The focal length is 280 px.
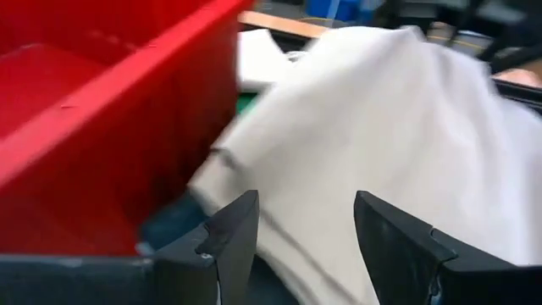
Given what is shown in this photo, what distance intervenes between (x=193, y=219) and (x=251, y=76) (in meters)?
0.320

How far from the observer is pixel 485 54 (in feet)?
0.998

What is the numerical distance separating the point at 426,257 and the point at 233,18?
0.699 ft

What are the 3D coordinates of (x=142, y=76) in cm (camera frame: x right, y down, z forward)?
(-7.1, -4.3, 14.8)

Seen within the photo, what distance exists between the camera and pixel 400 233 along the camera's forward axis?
0.228 feet

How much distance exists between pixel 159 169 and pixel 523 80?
71.6 centimetres

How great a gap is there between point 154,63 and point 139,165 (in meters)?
0.086

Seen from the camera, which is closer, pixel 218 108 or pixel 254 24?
pixel 218 108

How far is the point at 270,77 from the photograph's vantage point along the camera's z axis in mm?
476

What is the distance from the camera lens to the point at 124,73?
14.8 centimetres

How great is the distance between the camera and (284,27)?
2.062 feet

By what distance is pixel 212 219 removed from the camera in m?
0.077

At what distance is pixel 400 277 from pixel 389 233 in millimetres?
11

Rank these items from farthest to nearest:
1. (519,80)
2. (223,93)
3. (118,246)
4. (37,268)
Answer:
(519,80) > (223,93) > (118,246) > (37,268)

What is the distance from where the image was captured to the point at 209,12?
19.8 centimetres

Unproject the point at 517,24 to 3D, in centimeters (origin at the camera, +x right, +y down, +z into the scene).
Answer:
(24.4, -13.1, 27.2)

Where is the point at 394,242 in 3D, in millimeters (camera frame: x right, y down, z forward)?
(32, 23, 73)

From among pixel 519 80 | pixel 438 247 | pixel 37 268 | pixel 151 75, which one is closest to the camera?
pixel 37 268

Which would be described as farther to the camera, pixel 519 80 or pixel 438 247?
pixel 519 80

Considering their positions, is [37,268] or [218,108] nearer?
[37,268]

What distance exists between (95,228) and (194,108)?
12.5 cm

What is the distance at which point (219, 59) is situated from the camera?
0.263 m

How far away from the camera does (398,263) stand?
7.1cm
